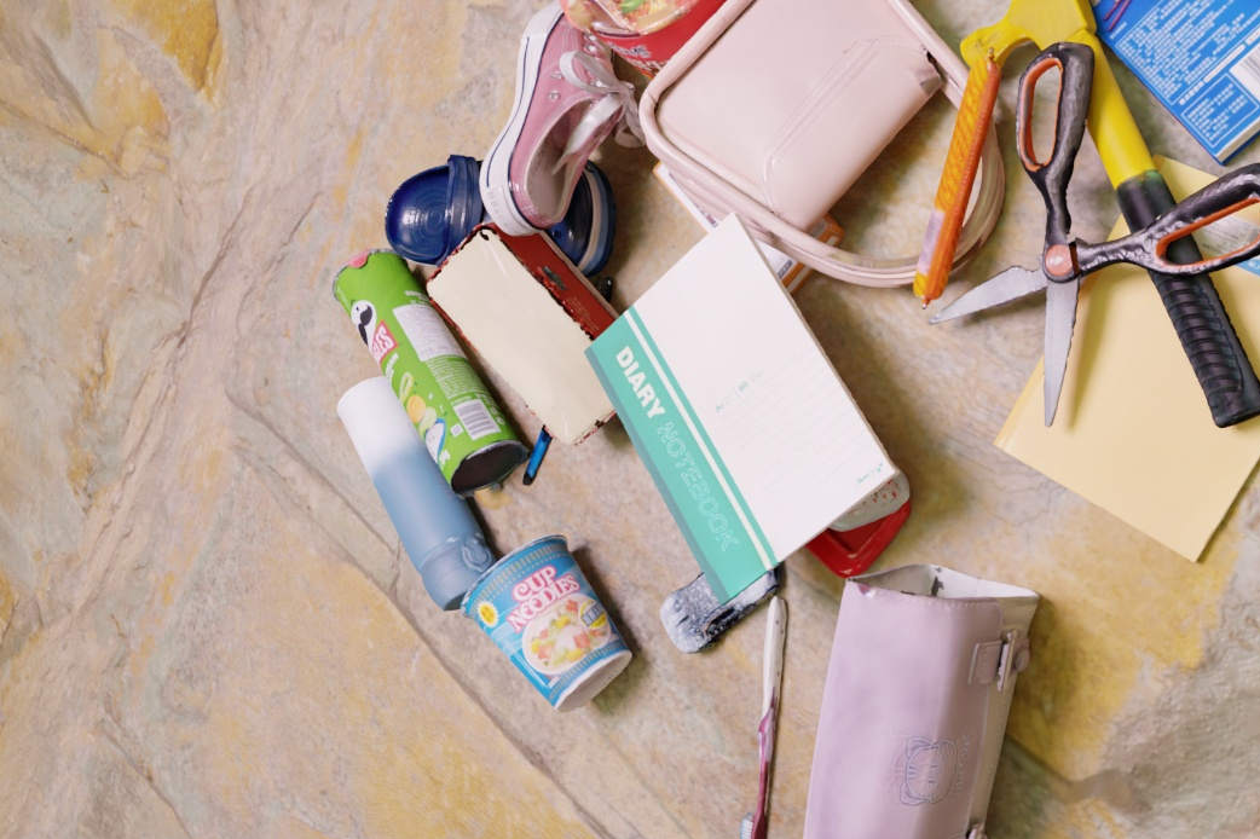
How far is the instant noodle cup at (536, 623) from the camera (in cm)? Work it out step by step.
Edges: (497, 560), (611, 681)
Physical size parallel to the image plane ≈ 12.7 cm
Apparent size = sqrt((611 - 497)^2 + (681 - 560)^2) = 166 px
Focal length ≈ 1110 px
Depth = focal length * physical size / apparent size = 1110 * 12.7 / 166 = 84.9 cm
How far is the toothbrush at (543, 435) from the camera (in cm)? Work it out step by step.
Edges: (609, 275), (531, 484)
Physical size parallel to the image plane ≈ 18.2 cm
Apparent size = sqrt((609 - 531)^2 + (484 - 275)^2) = 223 px
Depth = focal length * physical size / apparent size = 1110 * 18.2 / 223 = 90.6 cm
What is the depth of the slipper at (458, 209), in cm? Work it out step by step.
Edges: (387, 204), (616, 222)
Physical size parallel to the image plane ≈ 18.9 cm
Apparent size = sqrt((616 - 387)^2 + (222 - 204)^2) = 230 px
Depth = focal length * physical size / apparent size = 1110 * 18.9 / 230 = 91.2 cm
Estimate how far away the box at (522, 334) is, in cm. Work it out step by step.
Edges: (455, 250), (611, 418)
Physical size parallel to the image plane ≈ 17.3 cm
Apparent size = sqrt((611 - 455)^2 + (418 - 250)^2) = 229 px
Depth = focal length * physical size / apparent size = 1110 * 17.3 / 229 = 83.9 cm
